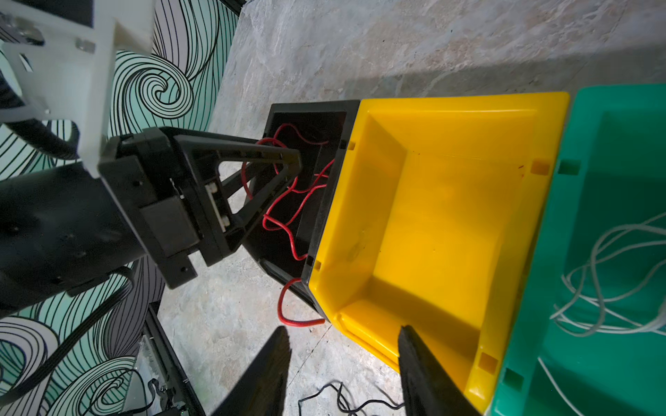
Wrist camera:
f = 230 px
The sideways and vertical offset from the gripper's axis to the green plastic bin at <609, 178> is 0.17 metres to the right and 0.04 metres up.
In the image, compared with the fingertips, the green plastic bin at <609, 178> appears higher.
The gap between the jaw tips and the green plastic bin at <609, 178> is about 0.18 metres.
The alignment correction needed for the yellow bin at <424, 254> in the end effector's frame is 0.07 metres to the right and 0.04 metres down.
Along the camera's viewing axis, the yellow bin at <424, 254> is 0.21 metres out.
